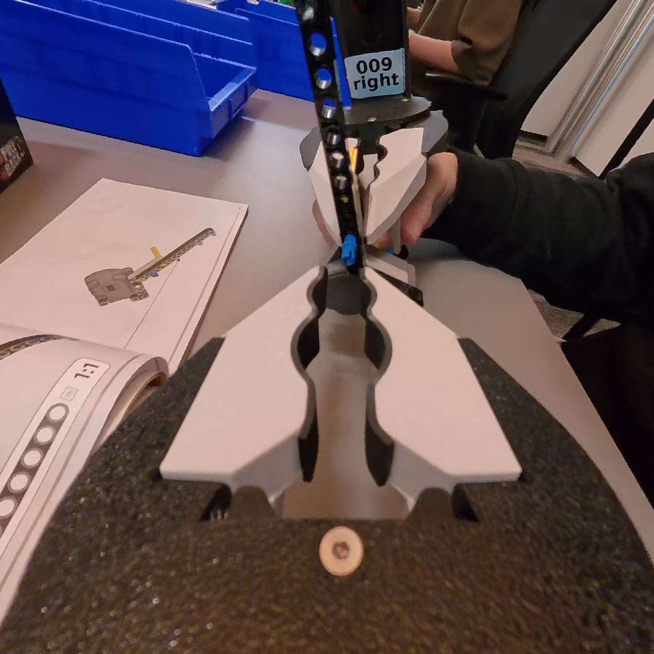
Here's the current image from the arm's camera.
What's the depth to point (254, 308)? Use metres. 0.248 metres.
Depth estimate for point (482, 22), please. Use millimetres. 861 millimetres.
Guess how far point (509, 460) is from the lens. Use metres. 0.066 metres.
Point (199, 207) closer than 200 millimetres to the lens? No.
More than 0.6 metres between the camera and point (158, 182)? No.
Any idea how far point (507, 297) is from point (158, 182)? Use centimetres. 34.0 centimetres.
